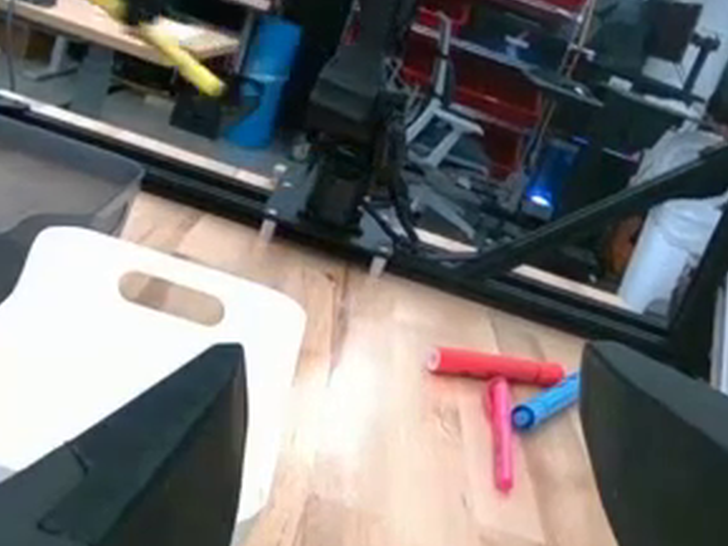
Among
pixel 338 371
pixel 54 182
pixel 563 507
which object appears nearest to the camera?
pixel 563 507

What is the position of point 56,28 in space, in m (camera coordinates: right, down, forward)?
(-0.724, -0.575, 1.881)

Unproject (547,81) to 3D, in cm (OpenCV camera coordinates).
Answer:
(92.1, -96.3, 408.8)

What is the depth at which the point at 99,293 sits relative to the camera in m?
0.41

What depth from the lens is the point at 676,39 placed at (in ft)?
13.27

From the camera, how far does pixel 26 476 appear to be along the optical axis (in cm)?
6.8

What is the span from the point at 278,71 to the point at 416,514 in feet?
14.18

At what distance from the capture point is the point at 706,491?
7.9cm

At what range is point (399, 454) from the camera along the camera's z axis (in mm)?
488

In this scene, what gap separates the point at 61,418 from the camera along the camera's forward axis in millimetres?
316

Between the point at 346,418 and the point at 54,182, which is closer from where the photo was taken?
the point at 346,418

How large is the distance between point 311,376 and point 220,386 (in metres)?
0.45

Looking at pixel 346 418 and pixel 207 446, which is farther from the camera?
pixel 346 418

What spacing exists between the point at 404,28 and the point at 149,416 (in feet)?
2.19

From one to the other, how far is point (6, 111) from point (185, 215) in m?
0.23

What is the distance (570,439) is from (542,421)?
0.02m

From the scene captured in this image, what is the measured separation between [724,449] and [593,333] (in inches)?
29.38

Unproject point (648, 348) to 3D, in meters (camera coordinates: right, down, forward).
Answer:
(0.275, 0.073, 0.798)

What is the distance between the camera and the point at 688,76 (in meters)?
4.09

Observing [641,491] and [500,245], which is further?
[500,245]

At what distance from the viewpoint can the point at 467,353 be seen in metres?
0.62

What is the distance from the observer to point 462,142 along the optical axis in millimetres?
4243

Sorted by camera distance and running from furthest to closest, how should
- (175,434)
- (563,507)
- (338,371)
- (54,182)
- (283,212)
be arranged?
(283,212) > (54,182) > (338,371) > (563,507) > (175,434)
